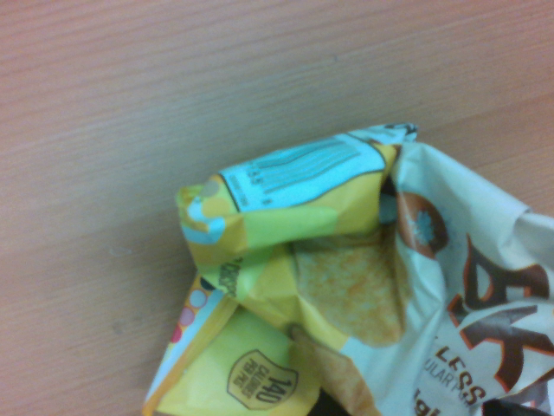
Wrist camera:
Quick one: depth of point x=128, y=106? Point x=128, y=106 sits about 15.8 cm away.
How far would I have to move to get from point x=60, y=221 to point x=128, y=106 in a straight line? Approximately 4.1 cm.
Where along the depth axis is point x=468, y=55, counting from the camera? Its depth is about 16.7 cm.
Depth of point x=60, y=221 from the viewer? Around 16.0 cm.
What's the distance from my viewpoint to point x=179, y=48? It's roughly 15.9 cm from the lens.
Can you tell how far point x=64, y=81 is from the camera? Point x=64, y=81 sits about 15.6 cm away.
